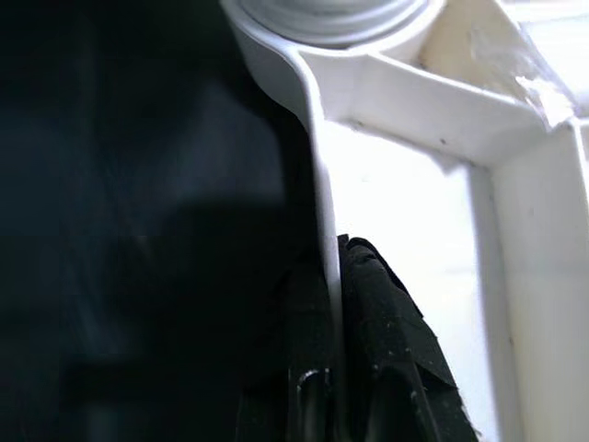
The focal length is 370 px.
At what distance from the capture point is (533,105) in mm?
109

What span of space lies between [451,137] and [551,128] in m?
0.028

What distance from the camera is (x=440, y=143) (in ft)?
0.424

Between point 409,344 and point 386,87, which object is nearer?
point 409,344

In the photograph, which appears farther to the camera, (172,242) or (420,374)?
(172,242)

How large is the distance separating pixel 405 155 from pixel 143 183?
0.088 metres

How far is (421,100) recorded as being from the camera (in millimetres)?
115

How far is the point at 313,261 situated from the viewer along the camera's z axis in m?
0.079

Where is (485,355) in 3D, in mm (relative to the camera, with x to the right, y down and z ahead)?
(62, 46, 120)

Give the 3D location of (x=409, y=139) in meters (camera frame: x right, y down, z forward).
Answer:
(0.041, -0.028, 0.132)

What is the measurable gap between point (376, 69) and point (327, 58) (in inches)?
0.62

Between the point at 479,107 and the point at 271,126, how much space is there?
0.065m

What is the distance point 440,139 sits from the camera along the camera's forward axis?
5.03 inches

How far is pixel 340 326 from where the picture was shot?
0.239 ft

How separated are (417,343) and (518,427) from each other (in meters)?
0.087

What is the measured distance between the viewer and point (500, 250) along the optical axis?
0.129 metres

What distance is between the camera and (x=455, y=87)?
10.9cm

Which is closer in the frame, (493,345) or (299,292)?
(299,292)

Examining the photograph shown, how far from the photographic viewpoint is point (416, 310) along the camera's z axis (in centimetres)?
7.0

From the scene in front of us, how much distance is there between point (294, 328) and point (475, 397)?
0.085 metres

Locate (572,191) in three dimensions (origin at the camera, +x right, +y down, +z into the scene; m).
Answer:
(0.081, -0.007, 0.107)
